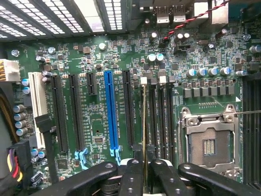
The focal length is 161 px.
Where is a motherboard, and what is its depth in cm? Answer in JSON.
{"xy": [98, 135], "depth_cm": 19.5}
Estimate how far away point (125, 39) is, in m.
0.186
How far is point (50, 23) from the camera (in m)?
0.143
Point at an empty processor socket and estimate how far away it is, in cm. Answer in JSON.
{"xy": [207, 140], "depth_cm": 19.6}
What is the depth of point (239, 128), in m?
0.197
